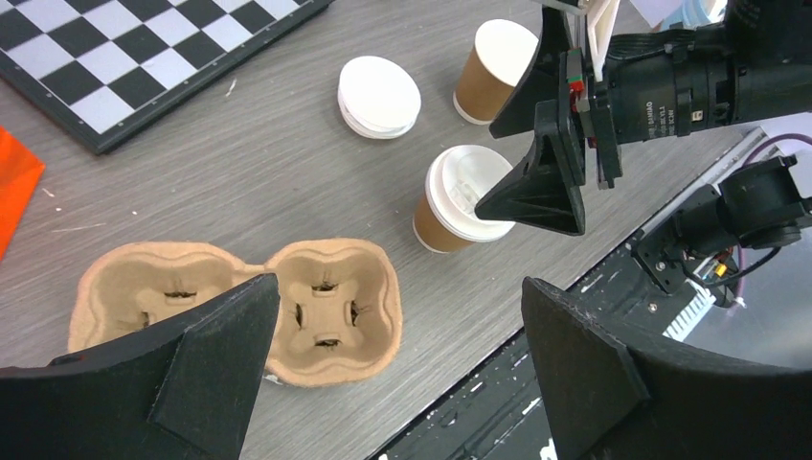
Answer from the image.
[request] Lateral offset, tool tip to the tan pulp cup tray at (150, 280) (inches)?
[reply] 7.1 in left, roughly.
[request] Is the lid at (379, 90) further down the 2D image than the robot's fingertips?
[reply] No.
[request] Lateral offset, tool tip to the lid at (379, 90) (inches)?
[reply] 1.0 in left, roughly.
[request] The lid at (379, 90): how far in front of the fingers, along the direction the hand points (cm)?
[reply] About 32.1 cm.
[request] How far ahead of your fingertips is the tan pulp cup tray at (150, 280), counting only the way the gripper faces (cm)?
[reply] Around 8.0 cm to go.
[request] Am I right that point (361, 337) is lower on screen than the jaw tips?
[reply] Yes.
